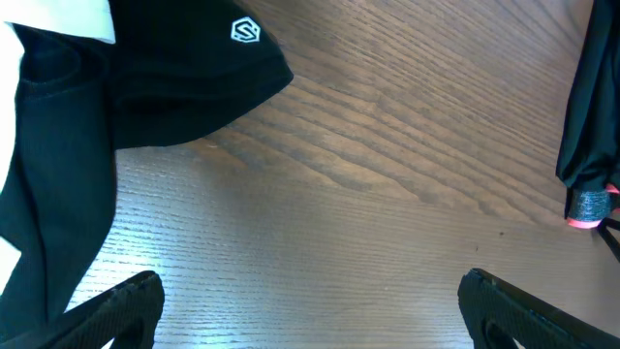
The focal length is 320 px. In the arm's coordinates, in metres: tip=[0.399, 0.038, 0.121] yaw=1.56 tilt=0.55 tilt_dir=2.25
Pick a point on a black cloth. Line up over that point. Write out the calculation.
Black cloth: pixel (586, 170)
Spot straight below the gripper: (228, 203)
Gap right in the picture ≈ 0.404 m
Gap up in the picture ≈ 0.011 m
Picture right, in the arm's axes = (cos(yaw), sin(yaw)) = (cos(1.56), sin(1.56)) = (0.011, 1.000)
Picture up, in the arm's axes = (-sin(yaw), cos(yaw)) = (-1.000, 0.011)
Move = gap right · picture right + gap up · picture up = 0.404 · (0.011, 1.000) + 0.011 · (-1.000, 0.011) = (-0.007, 0.404) m
New position = tip + move = (0.399, 0.038) + (-0.007, 0.404) = (0.392, 0.442) m
Length of the move = √((-0.007)² + 0.404²) = 0.404 m
Lined up before moving (within 0.02 m)? 0.404 ≥ 0.02, so no
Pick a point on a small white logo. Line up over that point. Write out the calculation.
Small white logo: pixel (246, 29)
Spot straight below the gripper: (228, 203)
Gap right in the picture ≈ 0.011 m
Gap up in the picture ≈ 0.110 m
Picture right, in the arm's axes = (cos(yaw), sin(yaw)) = (cos(1.56), sin(1.56)) = (0.011, 1.000)
Picture up, in the arm's axes = (-sin(yaw), cos(yaw)) = (-1.000, 0.011)
Move = gap right · picture right + gap up · picture up = 0.011 · (0.011, 1.000) + 0.110 · (-1.000, 0.011) = (-0.110, 0.012) m
New position = tip + move = (0.399, 0.038) + (-0.110, 0.012) = (0.289, 0.050) m
Length of the move = √((-0.110)² + 0.012²) = 0.111 m
Lined up before moving (within 0.02 m)? 0.111 ≥ 0.02, so no
